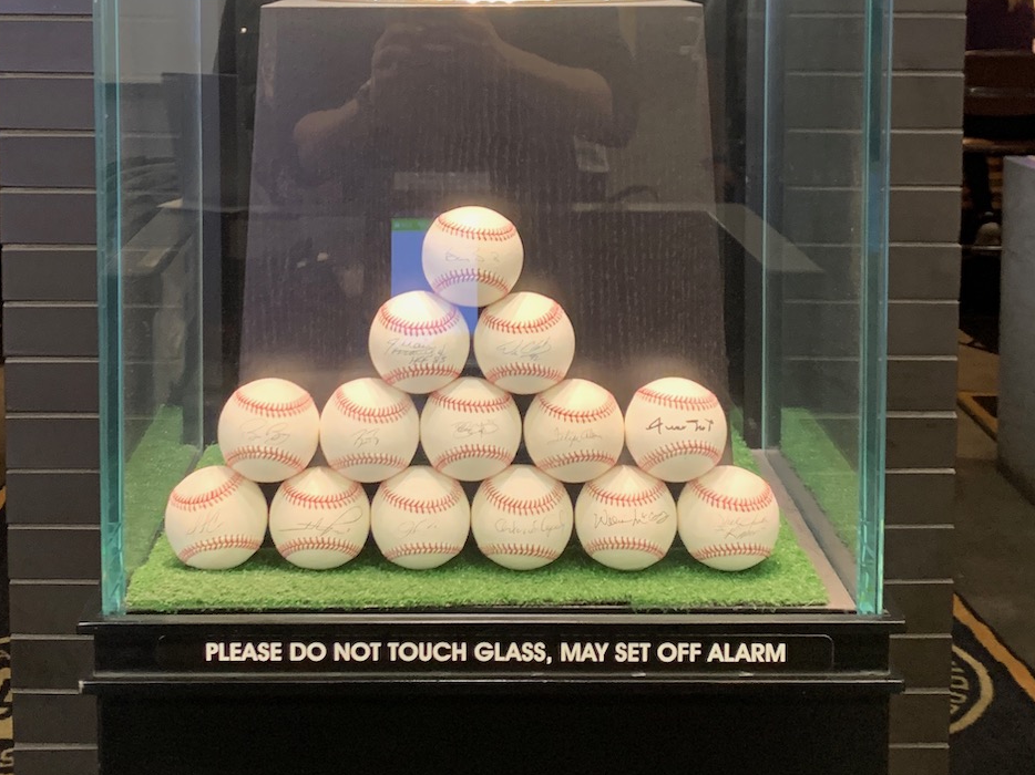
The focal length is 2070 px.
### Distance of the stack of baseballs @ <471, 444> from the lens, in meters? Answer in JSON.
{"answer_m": 1.491}

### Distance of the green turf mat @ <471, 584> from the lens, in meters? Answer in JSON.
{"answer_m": 1.467}

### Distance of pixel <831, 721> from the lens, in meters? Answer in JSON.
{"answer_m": 1.411}

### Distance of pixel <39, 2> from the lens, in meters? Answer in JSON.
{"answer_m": 1.850}

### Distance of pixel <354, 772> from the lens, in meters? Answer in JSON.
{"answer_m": 1.422}

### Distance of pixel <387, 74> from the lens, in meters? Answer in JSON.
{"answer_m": 1.560}

